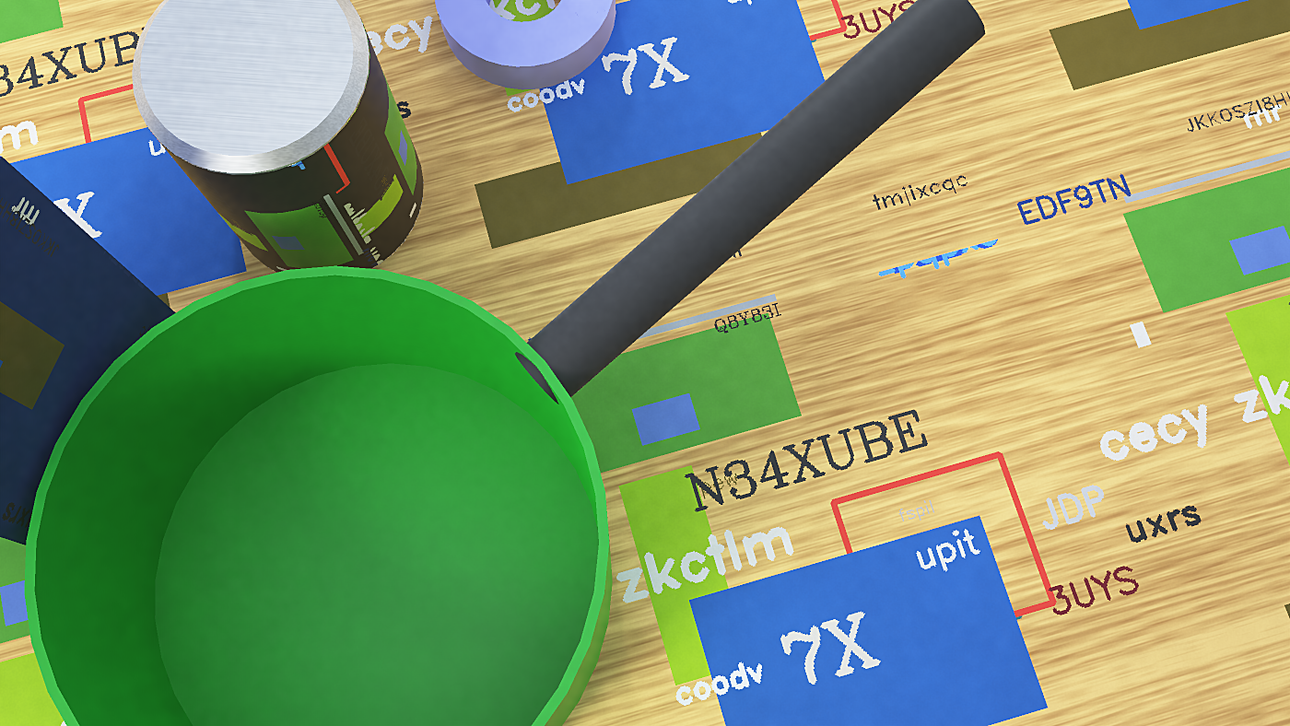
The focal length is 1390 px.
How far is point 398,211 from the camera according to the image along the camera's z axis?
504mm

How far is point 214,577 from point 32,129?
19.6 cm

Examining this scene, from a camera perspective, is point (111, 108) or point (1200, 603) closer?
point (1200, 603)

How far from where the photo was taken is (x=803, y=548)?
1.627 ft

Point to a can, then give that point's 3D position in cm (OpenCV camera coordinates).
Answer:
(282, 126), at (-11.0, -7.2, 42.3)

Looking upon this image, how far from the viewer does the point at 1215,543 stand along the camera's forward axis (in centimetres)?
49.4

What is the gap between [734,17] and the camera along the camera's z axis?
55.4 cm

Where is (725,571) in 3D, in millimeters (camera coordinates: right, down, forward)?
(29, 74, 494)

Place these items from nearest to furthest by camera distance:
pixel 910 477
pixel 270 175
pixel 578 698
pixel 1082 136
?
1. pixel 270 175
2. pixel 578 698
3. pixel 910 477
4. pixel 1082 136

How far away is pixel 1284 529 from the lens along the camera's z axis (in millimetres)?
495

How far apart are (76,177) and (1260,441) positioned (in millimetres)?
457

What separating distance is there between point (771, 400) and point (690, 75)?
0.444ft

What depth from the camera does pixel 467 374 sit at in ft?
1.660

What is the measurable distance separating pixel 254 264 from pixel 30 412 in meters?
0.142

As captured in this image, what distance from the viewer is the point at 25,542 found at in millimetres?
422

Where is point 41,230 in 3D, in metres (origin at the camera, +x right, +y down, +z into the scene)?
(-0.162, -0.035, 0.373)

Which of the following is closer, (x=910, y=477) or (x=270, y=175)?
(x=270, y=175)

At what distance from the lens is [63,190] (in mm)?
538
